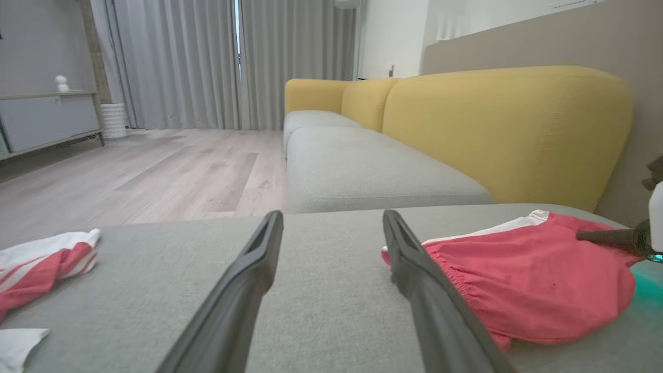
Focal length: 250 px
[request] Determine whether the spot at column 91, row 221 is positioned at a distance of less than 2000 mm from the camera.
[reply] Yes
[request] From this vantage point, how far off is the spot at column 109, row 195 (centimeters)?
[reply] 135.9 cm
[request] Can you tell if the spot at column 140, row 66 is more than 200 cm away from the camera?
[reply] Yes
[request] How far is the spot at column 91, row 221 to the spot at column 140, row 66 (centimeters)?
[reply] 289.0 cm
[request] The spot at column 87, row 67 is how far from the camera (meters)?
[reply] 2.432 m
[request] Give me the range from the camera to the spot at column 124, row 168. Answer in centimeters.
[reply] 176.6 cm
